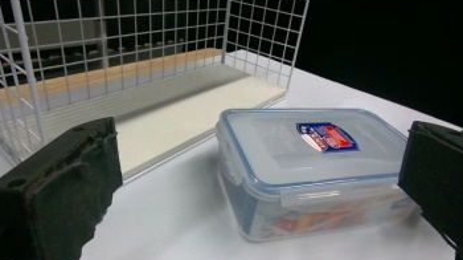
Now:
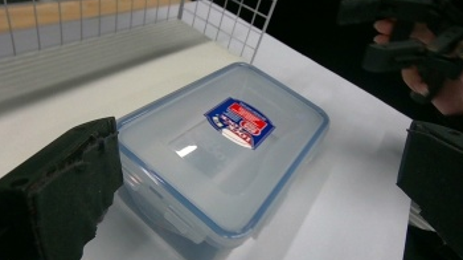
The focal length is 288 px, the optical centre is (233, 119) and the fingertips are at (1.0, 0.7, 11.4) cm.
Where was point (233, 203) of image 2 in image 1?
[278, 171]
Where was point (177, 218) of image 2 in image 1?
[233, 165]
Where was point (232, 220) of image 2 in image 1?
[268, 178]
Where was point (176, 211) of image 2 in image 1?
[234, 160]
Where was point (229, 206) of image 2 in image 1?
[273, 171]
